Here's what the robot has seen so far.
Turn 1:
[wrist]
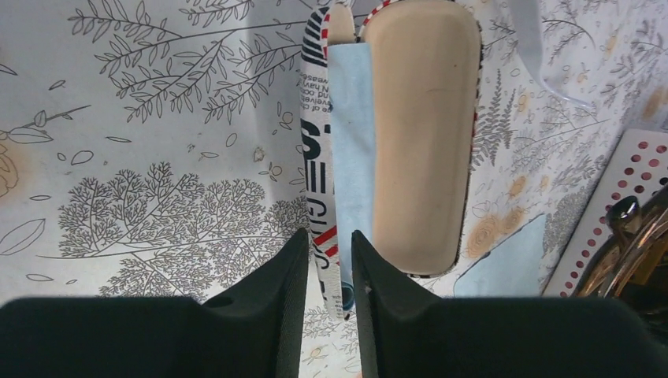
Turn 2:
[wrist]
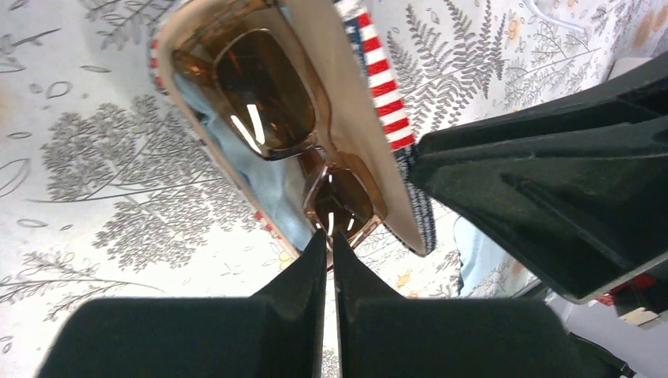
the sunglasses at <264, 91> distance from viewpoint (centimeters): 12.0
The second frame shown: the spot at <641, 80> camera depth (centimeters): 11.7
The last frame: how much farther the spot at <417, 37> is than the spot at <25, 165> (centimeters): 7.9
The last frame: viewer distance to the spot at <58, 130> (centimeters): 13.1
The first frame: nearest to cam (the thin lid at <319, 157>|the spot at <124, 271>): thin lid at <319, 157>
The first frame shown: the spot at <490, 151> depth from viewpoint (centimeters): 26.7
